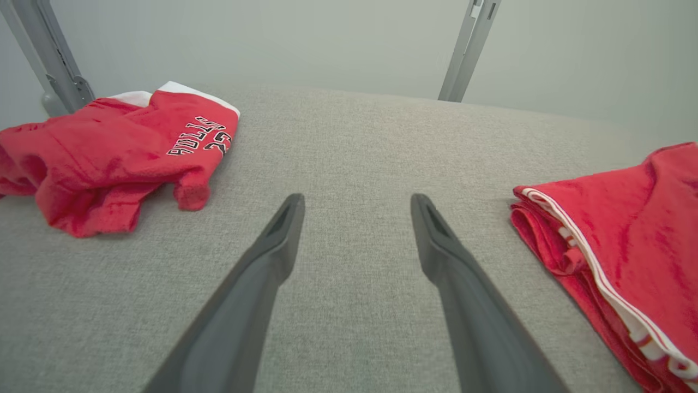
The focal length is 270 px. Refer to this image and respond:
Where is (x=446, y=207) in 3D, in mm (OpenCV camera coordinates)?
(87, 18, 237)

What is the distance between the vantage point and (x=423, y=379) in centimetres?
14.9

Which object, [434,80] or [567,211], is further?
[434,80]

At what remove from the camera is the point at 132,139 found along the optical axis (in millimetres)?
203

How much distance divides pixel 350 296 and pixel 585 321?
0.548 ft

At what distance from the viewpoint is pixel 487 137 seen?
342 millimetres

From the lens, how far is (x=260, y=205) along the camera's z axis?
21.8 cm

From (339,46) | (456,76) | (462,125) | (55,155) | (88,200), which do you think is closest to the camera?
(55,155)

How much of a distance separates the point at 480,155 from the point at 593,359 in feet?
0.68

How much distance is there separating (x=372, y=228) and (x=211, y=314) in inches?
6.30

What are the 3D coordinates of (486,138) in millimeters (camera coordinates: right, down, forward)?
(178, -63, 341)

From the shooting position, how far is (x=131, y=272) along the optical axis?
0.17 meters

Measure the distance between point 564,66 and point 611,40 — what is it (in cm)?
12.6

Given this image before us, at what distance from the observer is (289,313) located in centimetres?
16.3

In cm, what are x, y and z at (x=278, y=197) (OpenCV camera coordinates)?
(-6.0, 0.8, 22.6)

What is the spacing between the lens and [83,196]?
0.606 feet

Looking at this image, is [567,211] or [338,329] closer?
[338,329]

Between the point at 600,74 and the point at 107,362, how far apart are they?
3.678 feet

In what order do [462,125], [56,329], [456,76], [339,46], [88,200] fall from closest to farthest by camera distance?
[56,329] < [88,200] < [462,125] < [339,46] < [456,76]

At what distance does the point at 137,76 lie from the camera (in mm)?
684

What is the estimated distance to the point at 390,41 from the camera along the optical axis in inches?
26.00

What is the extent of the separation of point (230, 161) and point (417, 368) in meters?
0.23

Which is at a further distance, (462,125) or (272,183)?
(462,125)
